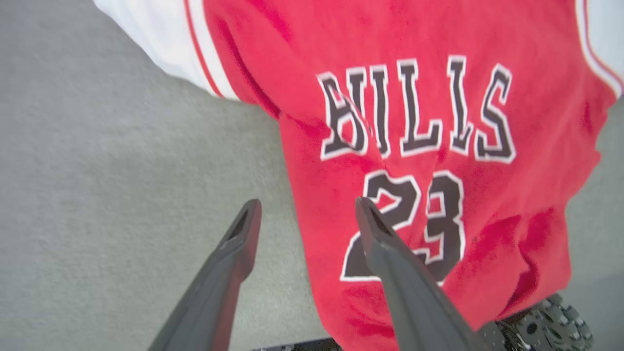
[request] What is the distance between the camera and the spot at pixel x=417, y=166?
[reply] ~16.7 centimeters
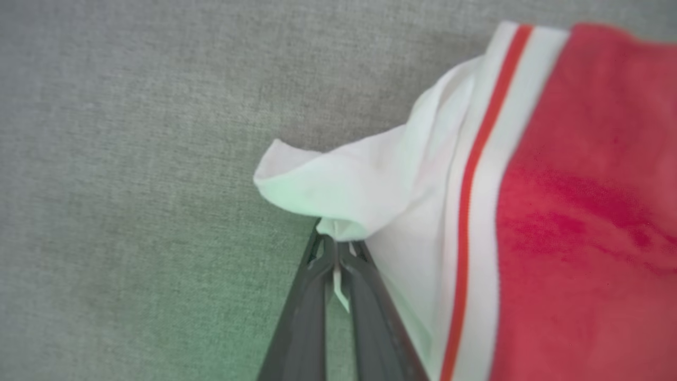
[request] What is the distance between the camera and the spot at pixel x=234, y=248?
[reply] ~10.3 centimeters
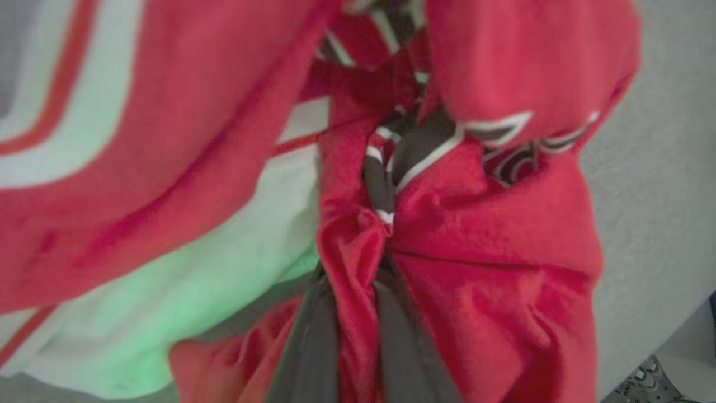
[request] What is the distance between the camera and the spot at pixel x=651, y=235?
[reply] ~16.8 centimeters
